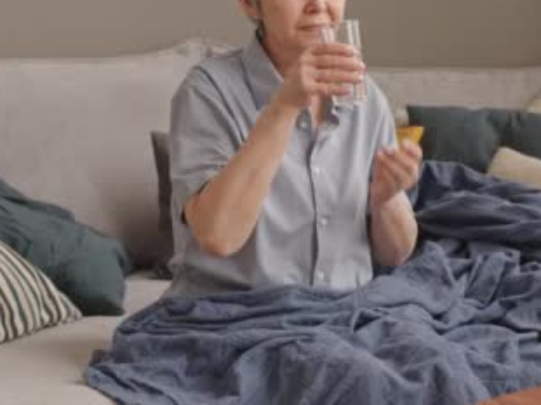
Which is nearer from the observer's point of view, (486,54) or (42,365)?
(42,365)

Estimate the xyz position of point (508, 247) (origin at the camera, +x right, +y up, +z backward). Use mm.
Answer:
(458, -87, -3050)

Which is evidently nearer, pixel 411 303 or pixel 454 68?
pixel 411 303

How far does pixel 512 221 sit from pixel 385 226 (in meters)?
0.51

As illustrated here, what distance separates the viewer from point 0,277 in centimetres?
292

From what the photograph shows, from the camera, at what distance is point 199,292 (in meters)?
2.64

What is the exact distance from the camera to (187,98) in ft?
8.48

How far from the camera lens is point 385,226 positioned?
8.69ft

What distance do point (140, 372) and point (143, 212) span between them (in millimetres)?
1087

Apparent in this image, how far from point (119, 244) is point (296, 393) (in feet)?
3.56

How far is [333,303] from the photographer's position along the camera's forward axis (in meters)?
2.56

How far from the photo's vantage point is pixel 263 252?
8.46 ft

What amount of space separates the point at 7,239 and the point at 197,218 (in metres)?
0.83

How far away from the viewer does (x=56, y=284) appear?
3.15 m

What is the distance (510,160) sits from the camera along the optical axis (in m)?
3.53

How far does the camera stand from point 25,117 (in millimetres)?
3536

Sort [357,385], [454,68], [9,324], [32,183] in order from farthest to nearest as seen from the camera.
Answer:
[454,68]
[32,183]
[9,324]
[357,385]

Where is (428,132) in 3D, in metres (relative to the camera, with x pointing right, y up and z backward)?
(0.36, 0.16, -3.65)

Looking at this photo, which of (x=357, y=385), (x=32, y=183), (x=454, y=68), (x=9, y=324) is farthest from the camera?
(x=454, y=68)

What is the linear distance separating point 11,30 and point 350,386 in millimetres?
1923

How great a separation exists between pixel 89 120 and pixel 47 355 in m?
0.92

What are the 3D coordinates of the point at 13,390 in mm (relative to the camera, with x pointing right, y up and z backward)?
(-402, -294, -2503)
